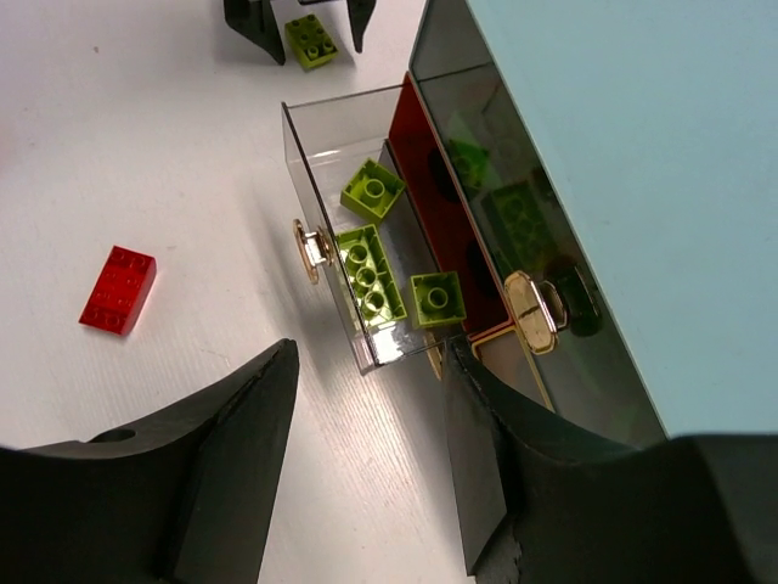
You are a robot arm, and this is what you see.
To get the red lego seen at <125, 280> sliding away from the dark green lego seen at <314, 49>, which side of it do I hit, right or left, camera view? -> right
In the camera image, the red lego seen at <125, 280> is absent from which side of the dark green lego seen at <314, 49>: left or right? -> right
